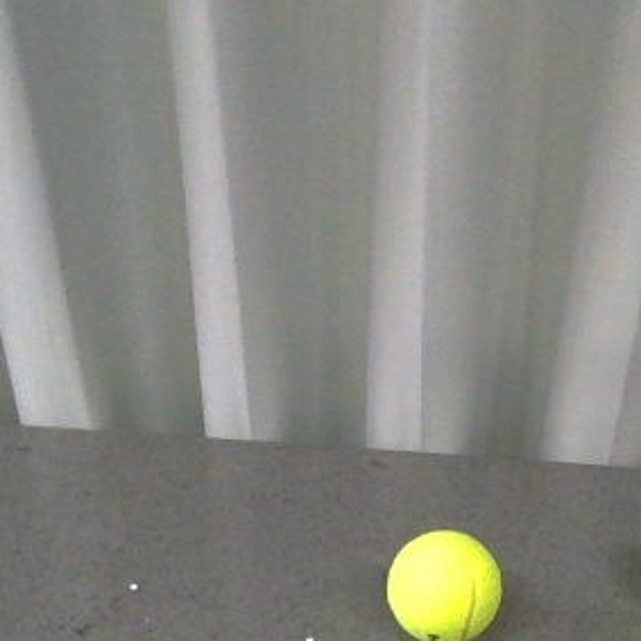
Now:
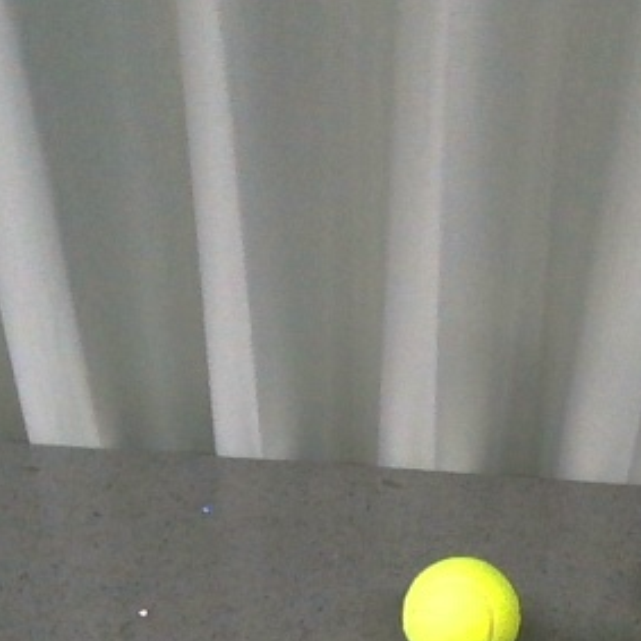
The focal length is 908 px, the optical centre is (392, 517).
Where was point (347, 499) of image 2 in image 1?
[334, 480]
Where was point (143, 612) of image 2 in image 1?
[134, 586]
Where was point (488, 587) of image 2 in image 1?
[470, 560]
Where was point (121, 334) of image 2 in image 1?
[111, 317]
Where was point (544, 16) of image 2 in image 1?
[527, 6]
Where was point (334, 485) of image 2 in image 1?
[321, 467]
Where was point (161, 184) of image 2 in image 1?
[152, 169]
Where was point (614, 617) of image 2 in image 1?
[595, 592]
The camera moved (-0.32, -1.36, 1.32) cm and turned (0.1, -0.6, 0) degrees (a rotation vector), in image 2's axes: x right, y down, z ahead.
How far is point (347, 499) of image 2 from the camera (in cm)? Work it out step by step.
Same point in image 1: (334, 480)
Lens distortion: small
Without the rotation = (334, 480) rotated by (-0.1, 0.6, 0) degrees = (344, 482)
Parallax in y = 482 - 499 = -17 px
Pixels from centre = 482 - 517 = -35 px
Depth = (focal length × move down - pixels from centre × move ahead) / parallax = (908 × (-1.36) - (-35) × 1.32) / (-17) = (-1234.88 - (-46.2)) / (-17) = -1188.68 / (-17) = 69.9 cm
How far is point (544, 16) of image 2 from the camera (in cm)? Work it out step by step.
Same point in image 1: (527, 6)
Lens distortion: small
Without the rotation = (527, 6) rotated by (-0.1, 0.6, 0) degrees = (537, 7)
Parallax in y = 7 - 16 = -9 px, too small to triangulate
Depth ≈ 56.5 cm
